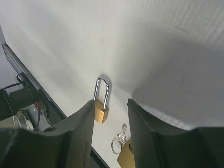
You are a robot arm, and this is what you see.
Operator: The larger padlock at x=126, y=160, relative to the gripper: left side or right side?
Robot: right
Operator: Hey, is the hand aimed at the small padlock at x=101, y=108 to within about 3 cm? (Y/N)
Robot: N.
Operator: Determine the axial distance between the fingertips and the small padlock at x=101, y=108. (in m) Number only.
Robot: 0.016
